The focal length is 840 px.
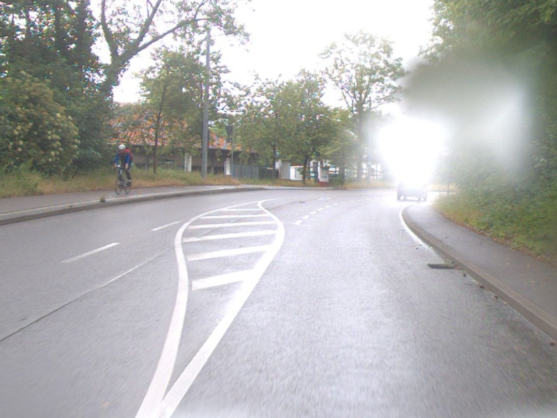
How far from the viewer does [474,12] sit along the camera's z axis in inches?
681

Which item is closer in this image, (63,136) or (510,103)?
(510,103)

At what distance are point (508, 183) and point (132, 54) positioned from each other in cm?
2527

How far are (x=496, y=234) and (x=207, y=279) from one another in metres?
8.35

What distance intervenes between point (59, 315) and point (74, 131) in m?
24.0

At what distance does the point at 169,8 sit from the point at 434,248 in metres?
32.5

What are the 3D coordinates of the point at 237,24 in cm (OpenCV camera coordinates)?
(-214, -914, 4335)

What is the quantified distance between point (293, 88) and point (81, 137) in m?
32.6

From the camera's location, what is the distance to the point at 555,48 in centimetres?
1683

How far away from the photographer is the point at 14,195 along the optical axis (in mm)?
26781

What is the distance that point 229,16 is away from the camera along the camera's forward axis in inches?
1694

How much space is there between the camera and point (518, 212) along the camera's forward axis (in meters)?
18.6

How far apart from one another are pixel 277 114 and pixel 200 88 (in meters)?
19.0

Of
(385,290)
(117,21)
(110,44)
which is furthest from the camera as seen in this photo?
(117,21)

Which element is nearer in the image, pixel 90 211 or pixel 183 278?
pixel 183 278

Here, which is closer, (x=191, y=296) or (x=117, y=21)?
(x=191, y=296)

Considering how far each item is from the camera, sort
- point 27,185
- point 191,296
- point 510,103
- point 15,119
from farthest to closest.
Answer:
point 15,119 > point 27,185 > point 510,103 > point 191,296

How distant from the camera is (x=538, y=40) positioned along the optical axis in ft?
54.7

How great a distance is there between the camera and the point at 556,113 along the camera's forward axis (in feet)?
50.9

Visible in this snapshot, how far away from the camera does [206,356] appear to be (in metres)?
6.93

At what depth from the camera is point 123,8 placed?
4475 centimetres

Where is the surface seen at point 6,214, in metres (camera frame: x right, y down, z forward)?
(-6.03, 0.11, 19.49)

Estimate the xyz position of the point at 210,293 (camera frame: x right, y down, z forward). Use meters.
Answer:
(-0.81, 0.96, 10.24)
